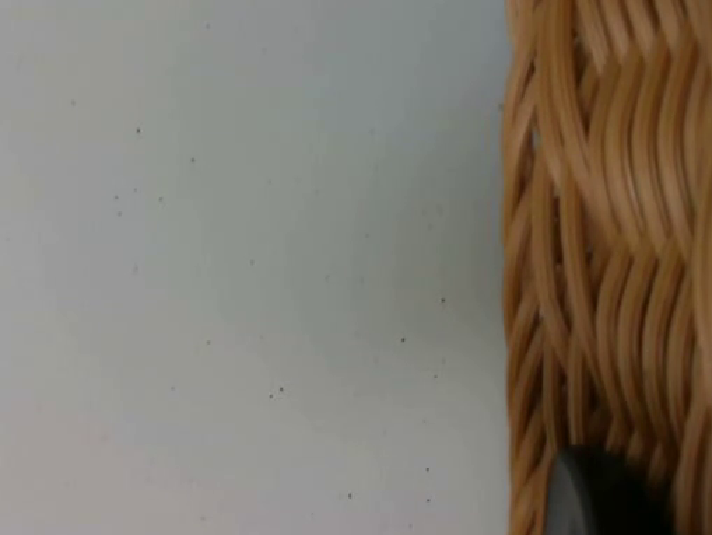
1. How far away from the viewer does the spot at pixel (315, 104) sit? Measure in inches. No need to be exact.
About 7 inches
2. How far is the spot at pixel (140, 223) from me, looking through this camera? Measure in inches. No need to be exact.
About 7 inches
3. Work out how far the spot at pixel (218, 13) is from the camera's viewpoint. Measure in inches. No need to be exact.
About 7 inches
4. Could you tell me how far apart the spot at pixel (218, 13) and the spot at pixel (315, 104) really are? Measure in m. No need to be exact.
About 0.03 metres
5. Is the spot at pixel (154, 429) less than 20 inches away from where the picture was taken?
Yes
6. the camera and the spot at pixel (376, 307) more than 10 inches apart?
No
